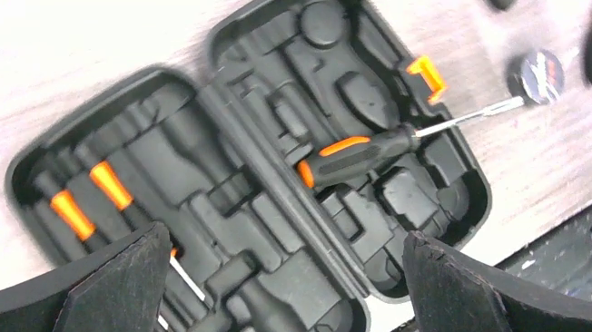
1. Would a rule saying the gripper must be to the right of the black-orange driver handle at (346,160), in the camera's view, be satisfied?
no
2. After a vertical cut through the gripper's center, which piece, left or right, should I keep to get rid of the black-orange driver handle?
left
